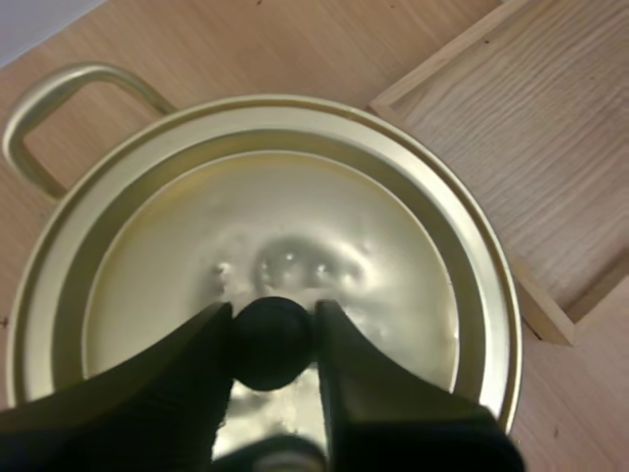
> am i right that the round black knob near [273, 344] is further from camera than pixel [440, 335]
no
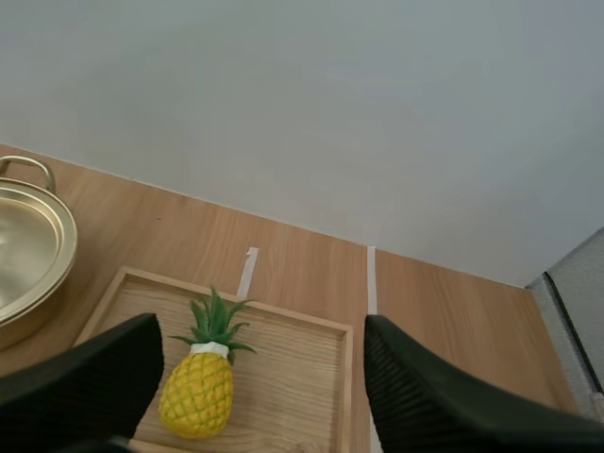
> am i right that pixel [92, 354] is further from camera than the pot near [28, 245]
no
